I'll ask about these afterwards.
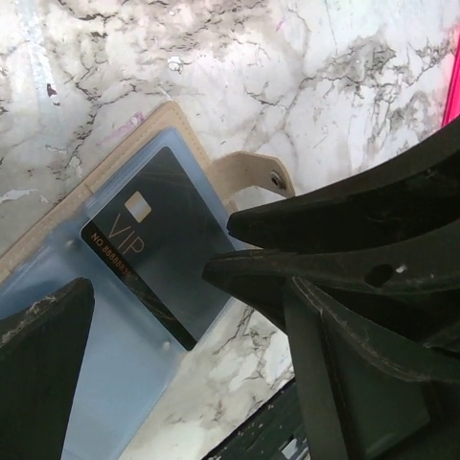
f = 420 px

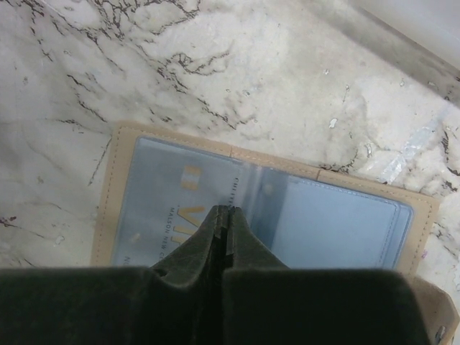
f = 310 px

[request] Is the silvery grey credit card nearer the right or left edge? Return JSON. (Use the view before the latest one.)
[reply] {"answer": "left"}
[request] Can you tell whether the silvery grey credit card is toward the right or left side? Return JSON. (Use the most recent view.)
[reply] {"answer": "right"}
